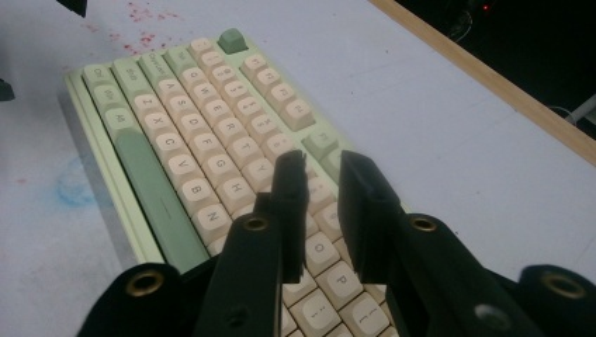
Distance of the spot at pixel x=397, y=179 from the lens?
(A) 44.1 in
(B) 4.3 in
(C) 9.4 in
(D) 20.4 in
(C)
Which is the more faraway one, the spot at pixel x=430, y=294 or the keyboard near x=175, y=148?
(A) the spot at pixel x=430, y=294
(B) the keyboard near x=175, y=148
(B)
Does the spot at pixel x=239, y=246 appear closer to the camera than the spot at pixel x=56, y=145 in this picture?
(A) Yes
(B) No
(A)
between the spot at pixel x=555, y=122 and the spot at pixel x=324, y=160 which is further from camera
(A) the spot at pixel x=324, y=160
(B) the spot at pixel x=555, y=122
(B)
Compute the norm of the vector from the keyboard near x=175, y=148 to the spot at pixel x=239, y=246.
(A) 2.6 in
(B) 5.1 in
(B)
